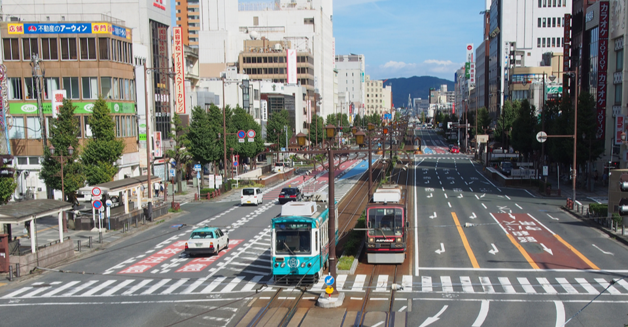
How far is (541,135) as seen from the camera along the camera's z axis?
48.8 metres

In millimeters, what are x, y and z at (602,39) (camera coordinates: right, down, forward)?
(32337, -13911, 60938)

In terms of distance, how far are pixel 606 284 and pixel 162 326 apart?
1833cm

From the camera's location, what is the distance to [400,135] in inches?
2702

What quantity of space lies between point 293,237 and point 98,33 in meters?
38.8

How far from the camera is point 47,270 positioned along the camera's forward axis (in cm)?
2761

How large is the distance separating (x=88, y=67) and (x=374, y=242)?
3799cm

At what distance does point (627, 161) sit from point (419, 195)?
70.0 ft

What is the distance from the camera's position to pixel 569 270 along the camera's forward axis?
25922mm

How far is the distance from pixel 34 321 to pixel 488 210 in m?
35.5

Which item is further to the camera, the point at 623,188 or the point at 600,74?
the point at 600,74

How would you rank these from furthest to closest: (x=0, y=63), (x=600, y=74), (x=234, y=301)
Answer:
(x=600, y=74), (x=0, y=63), (x=234, y=301)

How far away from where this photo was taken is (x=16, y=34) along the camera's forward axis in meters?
51.2

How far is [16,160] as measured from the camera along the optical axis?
5309 centimetres

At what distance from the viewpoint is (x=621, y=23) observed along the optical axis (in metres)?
56.9

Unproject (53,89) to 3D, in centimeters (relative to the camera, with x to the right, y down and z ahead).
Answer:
(-2499, -706, 5206)

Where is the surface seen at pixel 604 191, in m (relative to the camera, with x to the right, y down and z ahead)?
(29.32, 2.87, 54.75)

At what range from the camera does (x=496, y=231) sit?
1426 inches

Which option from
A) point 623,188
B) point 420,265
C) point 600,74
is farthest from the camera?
point 600,74

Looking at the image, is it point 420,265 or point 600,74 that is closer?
point 420,265

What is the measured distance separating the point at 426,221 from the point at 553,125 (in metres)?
31.7

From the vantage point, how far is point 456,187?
62125 mm

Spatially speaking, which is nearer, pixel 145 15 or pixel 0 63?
pixel 0 63
